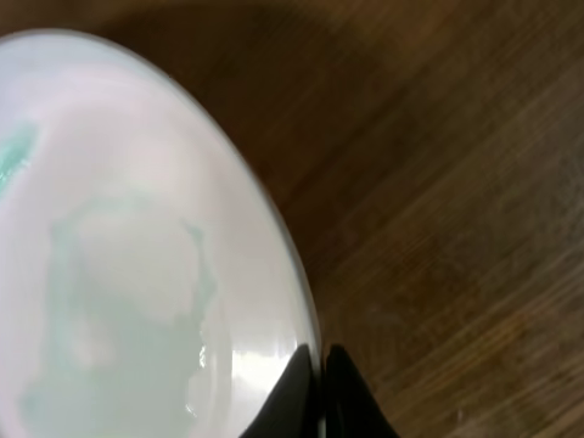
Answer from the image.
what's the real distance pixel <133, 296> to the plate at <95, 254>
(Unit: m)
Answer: 0.019
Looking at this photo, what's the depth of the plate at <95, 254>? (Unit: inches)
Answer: 5.5
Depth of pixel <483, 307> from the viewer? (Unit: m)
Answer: 0.127
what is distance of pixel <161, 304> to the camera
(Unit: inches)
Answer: 5.3
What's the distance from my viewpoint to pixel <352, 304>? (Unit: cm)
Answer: 13.7
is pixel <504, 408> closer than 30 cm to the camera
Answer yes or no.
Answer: Yes.
